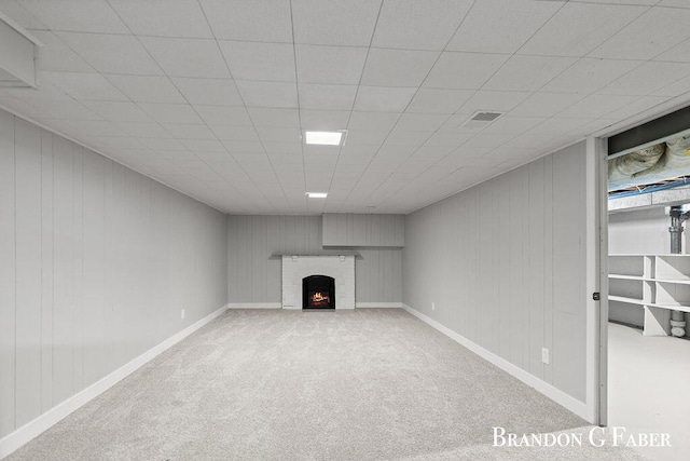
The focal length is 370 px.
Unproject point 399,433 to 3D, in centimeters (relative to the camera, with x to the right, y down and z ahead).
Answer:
(39, 146, 267)

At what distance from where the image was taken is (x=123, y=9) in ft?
4.51

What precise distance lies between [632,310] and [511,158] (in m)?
5.40

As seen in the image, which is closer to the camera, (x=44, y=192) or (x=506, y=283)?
(x=44, y=192)

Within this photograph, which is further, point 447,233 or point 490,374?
point 447,233

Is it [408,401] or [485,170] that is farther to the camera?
[485,170]

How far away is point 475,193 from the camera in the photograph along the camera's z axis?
16.2 feet

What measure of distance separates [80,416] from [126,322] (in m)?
1.11

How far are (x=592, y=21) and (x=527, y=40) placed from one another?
23 centimetres

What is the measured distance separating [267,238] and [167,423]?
591cm

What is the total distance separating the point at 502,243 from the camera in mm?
4250

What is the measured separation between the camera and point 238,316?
7375mm

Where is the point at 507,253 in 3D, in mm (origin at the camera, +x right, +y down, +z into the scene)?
(1817, 253, 4160)

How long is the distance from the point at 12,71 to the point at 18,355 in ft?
6.16

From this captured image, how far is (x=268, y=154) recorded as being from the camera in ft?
11.3

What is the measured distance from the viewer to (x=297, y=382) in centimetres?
372

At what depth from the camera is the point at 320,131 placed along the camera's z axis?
275 centimetres

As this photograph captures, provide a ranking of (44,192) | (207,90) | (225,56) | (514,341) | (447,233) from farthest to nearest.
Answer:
1. (447,233)
2. (514,341)
3. (44,192)
4. (207,90)
5. (225,56)

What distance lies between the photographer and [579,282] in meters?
3.05

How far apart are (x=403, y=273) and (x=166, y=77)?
7302mm

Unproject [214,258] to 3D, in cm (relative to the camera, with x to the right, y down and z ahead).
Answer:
(-257, 55, 729)

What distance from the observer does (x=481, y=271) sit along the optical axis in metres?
4.77

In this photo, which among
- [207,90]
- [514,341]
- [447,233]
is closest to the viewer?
[207,90]
